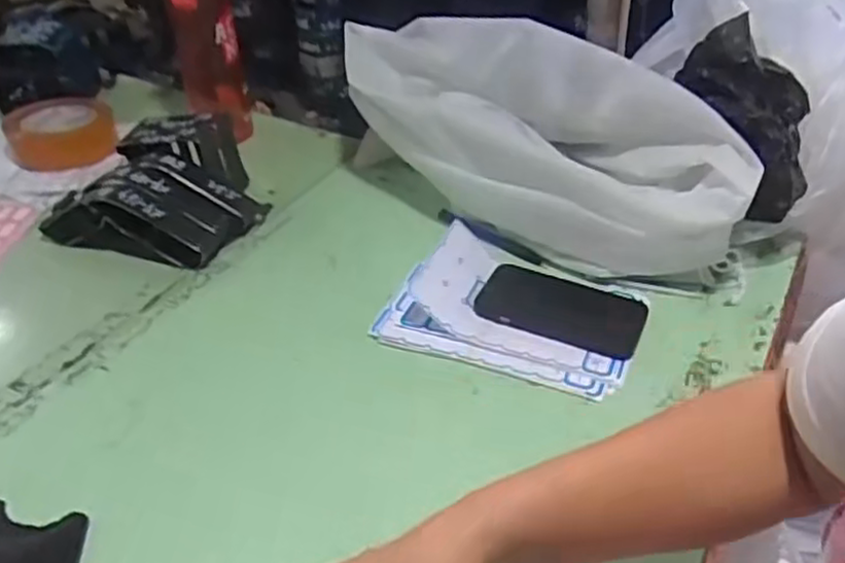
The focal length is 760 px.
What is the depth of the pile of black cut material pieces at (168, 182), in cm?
81.1
